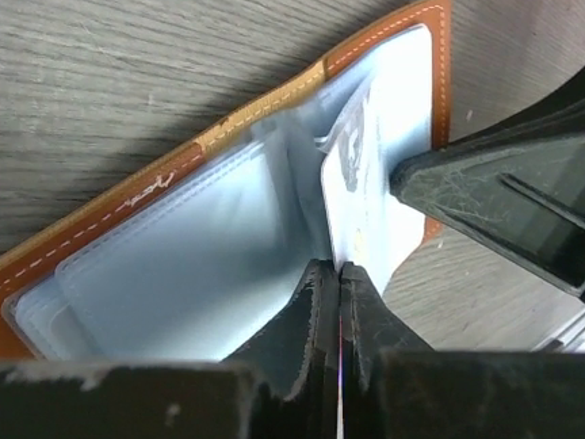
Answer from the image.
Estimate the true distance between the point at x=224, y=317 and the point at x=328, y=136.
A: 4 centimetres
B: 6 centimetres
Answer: B: 6 centimetres
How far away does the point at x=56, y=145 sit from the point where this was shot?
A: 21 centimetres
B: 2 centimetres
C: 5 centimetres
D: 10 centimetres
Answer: D: 10 centimetres
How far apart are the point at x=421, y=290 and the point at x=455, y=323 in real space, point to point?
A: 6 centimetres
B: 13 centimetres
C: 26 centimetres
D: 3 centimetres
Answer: A: 6 centimetres
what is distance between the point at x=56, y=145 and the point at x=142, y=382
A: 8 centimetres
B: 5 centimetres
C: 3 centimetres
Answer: A: 8 centimetres
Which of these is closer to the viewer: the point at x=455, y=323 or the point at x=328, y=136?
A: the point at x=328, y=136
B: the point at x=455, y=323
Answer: A: the point at x=328, y=136
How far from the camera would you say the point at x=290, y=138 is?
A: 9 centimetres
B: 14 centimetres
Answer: B: 14 centimetres
